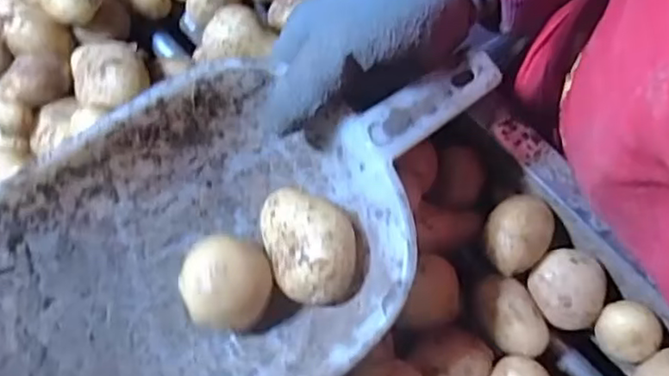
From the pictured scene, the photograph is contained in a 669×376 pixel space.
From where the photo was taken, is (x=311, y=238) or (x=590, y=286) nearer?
(x=311, y=238)

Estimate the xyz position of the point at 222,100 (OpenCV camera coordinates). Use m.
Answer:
(-0.064, -0.050, 0.361)

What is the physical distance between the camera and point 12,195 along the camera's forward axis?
0.336 meters

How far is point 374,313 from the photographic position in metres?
0.339

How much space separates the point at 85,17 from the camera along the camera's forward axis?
0.467 metres

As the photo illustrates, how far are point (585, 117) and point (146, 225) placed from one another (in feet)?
0.821

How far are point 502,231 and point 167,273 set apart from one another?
0.209m

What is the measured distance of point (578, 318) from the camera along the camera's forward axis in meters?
0.406

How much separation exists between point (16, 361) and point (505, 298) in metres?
0.291

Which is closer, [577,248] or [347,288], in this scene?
[347,288]

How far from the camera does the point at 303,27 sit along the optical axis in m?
0.341

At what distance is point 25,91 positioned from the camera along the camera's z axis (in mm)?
444

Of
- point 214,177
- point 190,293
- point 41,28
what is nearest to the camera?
point 190,293

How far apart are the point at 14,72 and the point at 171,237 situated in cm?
18.3

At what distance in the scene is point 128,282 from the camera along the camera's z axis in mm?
370

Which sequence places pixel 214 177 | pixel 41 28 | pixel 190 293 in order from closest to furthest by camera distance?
pixel 190 293 < pixel 214 177 < pixel 41 28

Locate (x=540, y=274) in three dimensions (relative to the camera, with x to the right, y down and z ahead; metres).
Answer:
(0.136, 0.057, 0.414)

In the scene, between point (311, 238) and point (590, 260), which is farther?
point (590, 260)

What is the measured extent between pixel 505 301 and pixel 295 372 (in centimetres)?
15.1

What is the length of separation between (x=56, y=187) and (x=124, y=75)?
3.90 inches

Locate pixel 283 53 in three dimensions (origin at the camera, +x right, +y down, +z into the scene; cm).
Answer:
(-2.8, -7.4, 34.7)

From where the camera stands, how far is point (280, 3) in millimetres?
476

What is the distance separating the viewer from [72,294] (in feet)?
1.170
